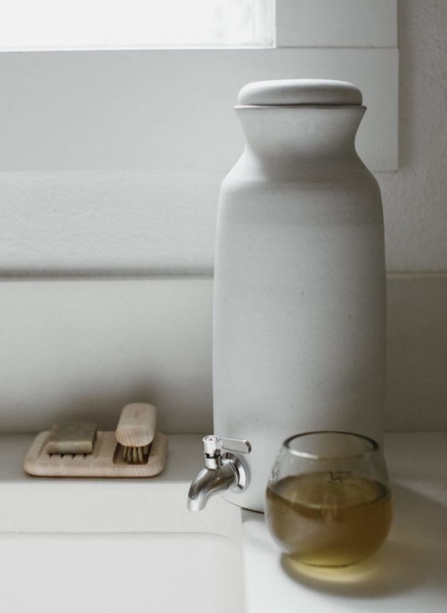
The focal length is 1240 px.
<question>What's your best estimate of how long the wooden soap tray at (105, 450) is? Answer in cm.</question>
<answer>14.8 cm</answer>
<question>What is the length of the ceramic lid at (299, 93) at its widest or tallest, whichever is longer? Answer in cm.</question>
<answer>11.0 cm</answer>
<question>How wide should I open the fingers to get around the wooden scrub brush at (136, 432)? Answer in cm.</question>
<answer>3.9 cm</answer>
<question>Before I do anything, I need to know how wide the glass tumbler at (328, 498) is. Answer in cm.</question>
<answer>10.3 cm</answer>
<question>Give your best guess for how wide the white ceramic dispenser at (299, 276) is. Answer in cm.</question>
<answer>15.4 cm</answer>
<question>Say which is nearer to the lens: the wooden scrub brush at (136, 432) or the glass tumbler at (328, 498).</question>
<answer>The glass tumbler</answer>
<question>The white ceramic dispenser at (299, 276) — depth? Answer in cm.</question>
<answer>112.2 cm</answer>
